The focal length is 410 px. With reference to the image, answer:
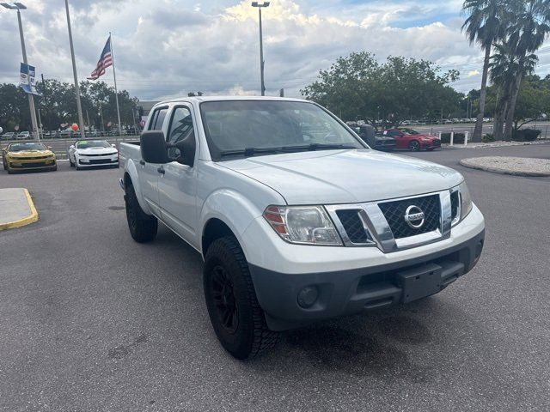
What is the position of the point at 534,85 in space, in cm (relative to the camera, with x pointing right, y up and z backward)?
(2657, 1234, -4200)

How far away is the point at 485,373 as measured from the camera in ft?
8.89

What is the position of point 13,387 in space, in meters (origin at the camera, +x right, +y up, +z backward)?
(-1.69, -1.17, -2.66)

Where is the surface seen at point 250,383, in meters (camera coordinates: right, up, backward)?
(-0.16, -1.15, -2.66)

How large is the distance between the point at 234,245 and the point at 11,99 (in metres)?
89.3

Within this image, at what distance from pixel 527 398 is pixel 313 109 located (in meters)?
3.10

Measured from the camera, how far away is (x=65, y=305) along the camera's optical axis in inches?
153

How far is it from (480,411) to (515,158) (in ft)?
57.1

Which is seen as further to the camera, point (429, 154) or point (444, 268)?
point (429, 154)

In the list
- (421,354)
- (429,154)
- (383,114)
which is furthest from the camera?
(383,114)

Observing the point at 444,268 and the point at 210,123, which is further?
the point at 210,123

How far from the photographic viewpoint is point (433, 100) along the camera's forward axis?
105 ft

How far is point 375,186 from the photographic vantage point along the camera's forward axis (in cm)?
257

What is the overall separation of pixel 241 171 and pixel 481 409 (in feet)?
6.90

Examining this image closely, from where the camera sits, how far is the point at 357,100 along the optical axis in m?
31.8

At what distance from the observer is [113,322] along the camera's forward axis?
139 inches

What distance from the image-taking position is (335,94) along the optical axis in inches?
1299

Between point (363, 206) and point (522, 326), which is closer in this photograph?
point (363, 206)

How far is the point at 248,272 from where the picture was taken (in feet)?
8.50

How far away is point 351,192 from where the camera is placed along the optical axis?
2492mm

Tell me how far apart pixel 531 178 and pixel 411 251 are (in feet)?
38.8

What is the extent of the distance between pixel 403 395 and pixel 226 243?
146cm

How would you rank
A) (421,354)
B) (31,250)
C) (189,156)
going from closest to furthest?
(421,354) → (189,156) → (31,250)
